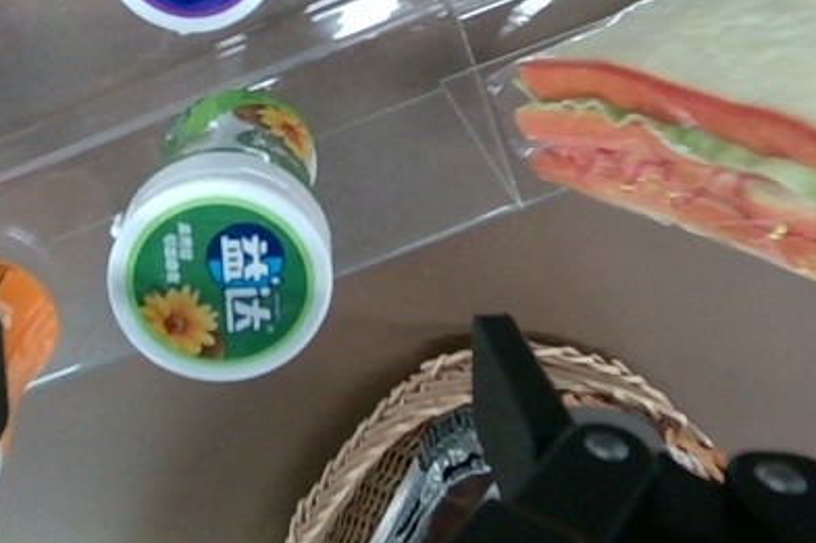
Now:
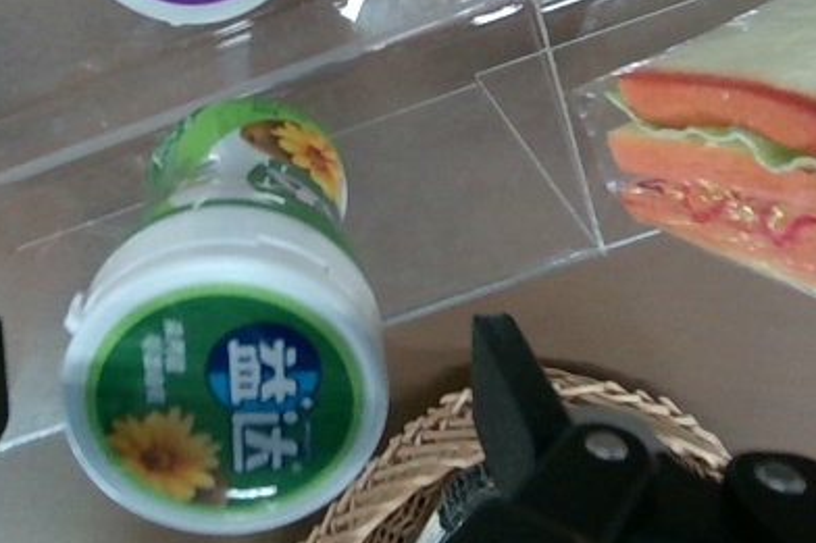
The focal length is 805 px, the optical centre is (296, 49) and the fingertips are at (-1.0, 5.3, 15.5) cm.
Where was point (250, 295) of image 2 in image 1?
[235, 204]
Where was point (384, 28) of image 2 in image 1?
[345, 34]
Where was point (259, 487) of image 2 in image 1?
[245, 344]
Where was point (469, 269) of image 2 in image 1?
[416, 223]
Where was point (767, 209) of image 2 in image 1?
[618, 157]
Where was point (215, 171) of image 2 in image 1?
[214, 134]
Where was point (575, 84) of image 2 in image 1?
[489, 73]
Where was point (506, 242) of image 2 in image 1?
[445, 201]
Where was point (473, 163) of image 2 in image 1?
[416, 138]
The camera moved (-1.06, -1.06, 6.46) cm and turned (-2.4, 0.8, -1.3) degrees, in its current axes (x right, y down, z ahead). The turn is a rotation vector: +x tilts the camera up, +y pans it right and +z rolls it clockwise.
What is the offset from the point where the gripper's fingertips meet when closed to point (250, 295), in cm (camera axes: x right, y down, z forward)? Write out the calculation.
In image 1: (235, 204)
Lens distortion: small
With the camera's turn undone = (235, 204) rotated by (2.4, -0.8, 1.3) degrees = (221, 168)
Parallax in y = 168 - 295 = -127 px
Pixels from centre = 168 - 49 = 119 px
Depth = (focal length * move down - pixels from centre * move ahead) / parallax = (805 * (-1.06) - 119 * 6.46) / (-127) = (-853.3 - 768.74) / (-127) = -1622.04 / (-127) = 12.8 cm
Right of the camera = (x - centre x) * depth / focal length = (250 - 296) * 12.8 / 805 = -0.7 cm
Down from the camera = (y - centre y) * depth / focal length = (295 - 49) * 12.8 / 805 = 3.9 cm
Offset = (right, down, depth) - fingertips = (-0.7, 3.9, 12.8) - (-1.0, 5.3, 15.5) = (0.3, -1.4, -2.7) cm
Between the fingers? maybe
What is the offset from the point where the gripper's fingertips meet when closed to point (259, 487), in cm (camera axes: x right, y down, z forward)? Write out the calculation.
In image 1: (245, 344)
Lens distortion: small
With the camera's turn undone = (245, 344) rotated by (2.4, -0.8, 1.3) degrees = (228, 305)
Parallax in y = 305 - 487 = -182 px
Pixels from centre = 305 - 49 = 256 px
Depth = (focal length * move down - pixels from centre * move ahead) / parallax = (805 * (-1.06) - 256 * 6.46) / (-182) = (-853.3 - 1653.76) / (-182) = -2507.06 / (-182) = 13.8 cm
Right of the camera = (x - centre x) * depth / focal length = (259 - 296) * 13.8 / 805 = -0.6 cm
Down from the camera = (y - centre y) * depth / focal length = (487 - 49) * 13.8 / 805 = 7.5 cm
Offset = (right, down, depth) - fingertips = (-0.6, 7.5, 13.8) - (-1.0, 5.3, 15.5) = (0.4, 2.2, -1.7) cm
Between the fingers? no
